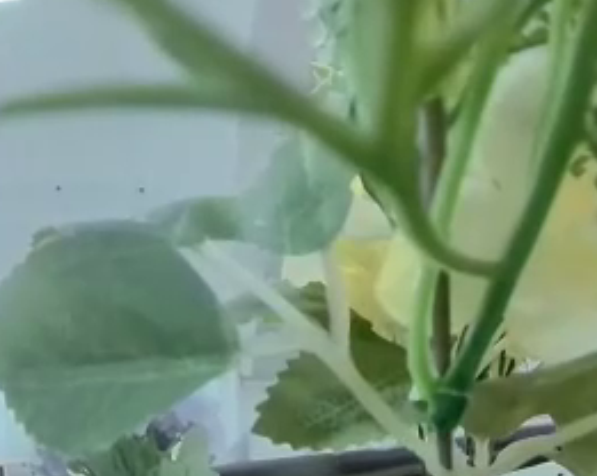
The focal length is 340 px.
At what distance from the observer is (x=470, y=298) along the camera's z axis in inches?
2.90

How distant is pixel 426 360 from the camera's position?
0.079m

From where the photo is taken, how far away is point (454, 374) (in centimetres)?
7.4

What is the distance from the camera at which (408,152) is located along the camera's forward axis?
75 millimetres

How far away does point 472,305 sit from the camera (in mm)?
74

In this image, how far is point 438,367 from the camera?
0.077m
